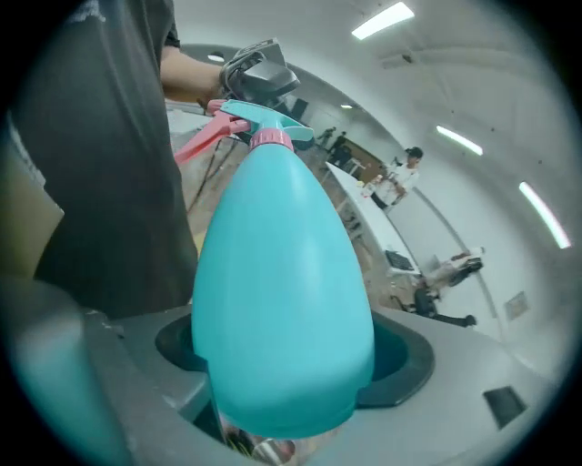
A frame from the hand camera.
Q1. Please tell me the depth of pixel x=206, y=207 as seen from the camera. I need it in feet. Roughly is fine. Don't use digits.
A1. six feet

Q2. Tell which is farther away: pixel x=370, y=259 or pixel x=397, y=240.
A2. pixel x=370, y=259

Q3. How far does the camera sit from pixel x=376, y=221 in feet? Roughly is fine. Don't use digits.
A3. four feet

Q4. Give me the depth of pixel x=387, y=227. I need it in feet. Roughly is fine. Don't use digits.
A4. five feet

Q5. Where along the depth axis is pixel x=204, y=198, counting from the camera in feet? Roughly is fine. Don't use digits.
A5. six feet

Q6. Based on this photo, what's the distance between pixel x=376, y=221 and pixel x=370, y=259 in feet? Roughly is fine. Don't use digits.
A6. five feet

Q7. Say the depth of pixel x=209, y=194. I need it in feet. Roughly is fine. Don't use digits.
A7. six feet

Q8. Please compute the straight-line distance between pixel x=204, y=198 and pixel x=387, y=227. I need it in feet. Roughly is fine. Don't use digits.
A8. eight feet

